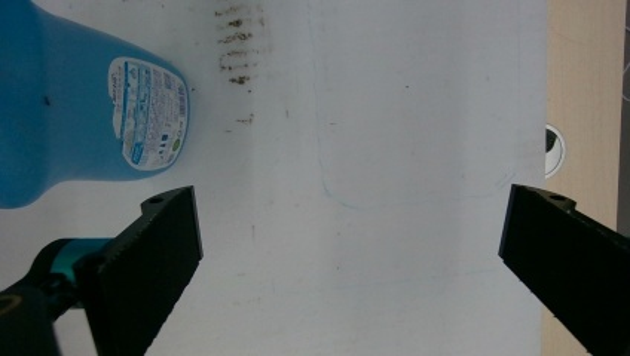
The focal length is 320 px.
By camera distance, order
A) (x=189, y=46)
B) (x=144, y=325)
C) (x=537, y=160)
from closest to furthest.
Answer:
1. (x=144, y=325)
2. (x=189, y=46)
3. (x=537, y=160)

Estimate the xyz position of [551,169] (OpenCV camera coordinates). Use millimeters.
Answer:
(232, -8, 313)

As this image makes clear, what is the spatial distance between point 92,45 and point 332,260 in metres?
0.230

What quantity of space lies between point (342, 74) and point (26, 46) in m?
0.208

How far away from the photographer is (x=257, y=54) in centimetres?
26.7

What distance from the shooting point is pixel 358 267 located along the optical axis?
0.293 meters

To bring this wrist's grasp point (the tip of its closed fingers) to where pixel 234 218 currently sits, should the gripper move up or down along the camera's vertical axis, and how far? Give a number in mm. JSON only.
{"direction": "down", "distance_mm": 29}

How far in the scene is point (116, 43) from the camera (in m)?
0.169

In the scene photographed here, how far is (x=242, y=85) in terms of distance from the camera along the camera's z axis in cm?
26.9

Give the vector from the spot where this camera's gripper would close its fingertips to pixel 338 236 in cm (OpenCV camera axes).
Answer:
(1.2, 4.6, 17.6)

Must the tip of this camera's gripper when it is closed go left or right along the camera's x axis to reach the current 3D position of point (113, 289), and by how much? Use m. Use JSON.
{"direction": "left", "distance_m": 0.047}

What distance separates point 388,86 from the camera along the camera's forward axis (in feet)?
0.905

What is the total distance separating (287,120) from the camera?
0.901 feet

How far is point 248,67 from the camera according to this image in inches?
10.54

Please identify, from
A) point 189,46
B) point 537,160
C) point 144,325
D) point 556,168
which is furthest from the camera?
point 556,168

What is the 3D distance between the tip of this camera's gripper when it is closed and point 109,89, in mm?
128

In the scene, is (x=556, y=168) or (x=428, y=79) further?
(x=556, y=168)

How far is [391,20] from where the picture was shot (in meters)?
0.269

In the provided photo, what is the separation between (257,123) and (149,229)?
8.17 inches

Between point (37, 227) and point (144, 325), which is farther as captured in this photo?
point (37, 227)

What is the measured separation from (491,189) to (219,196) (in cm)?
24.2

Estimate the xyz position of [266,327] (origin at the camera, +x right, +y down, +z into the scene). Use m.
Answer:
(-0.044, 0.137, 0.294)

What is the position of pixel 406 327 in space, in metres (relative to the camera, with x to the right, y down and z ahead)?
(0.086, 0.141, 0.302)

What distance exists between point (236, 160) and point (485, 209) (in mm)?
227

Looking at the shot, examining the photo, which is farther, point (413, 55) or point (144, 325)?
point (413, 55)

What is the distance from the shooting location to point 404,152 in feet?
0.929

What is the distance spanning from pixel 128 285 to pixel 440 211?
27.2 cm
